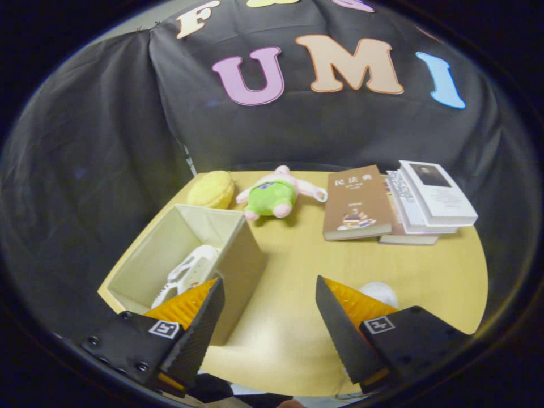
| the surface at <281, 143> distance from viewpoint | 756 mm. |
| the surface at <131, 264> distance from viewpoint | 277 mm. |
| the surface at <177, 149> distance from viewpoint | 848 mm. |
